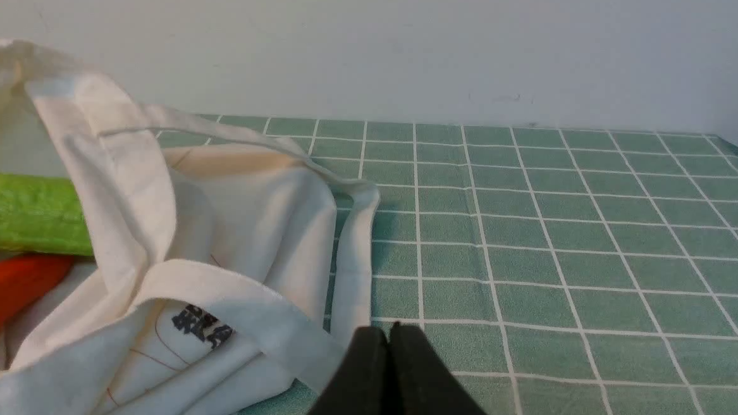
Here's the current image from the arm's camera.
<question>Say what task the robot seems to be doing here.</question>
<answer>The gripper seems to be approaching a cloth bag of produce-like items, perhaps to pack or unpack it.</answer>
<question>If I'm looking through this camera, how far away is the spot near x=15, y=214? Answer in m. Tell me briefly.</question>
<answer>0.284 meters.</answer>
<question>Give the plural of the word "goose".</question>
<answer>Geese</answer>
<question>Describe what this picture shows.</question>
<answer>A pale cloth bag holding a green item and an orange-red item lies on a green surface with a white grid, with a plain pale wall behind and dark gripper fingers at the bottom.</answer>
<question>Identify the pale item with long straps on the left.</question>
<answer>It is a white or cream cloth tote bag.</answer>
